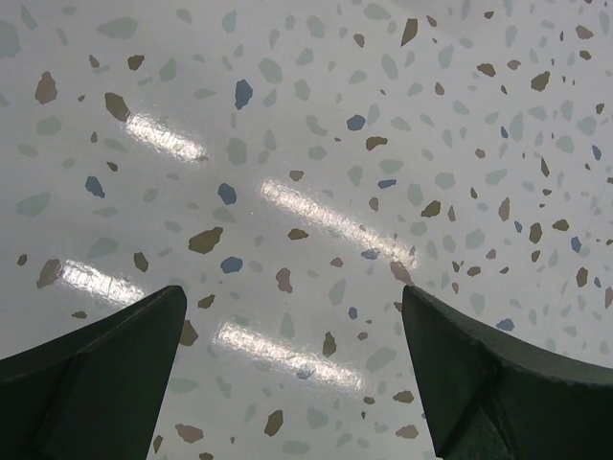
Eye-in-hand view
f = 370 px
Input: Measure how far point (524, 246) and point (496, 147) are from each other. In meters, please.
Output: roughly 0.094 m
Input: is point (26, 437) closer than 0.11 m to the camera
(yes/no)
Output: yes
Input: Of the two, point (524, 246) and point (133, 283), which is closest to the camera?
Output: point (133, 283)
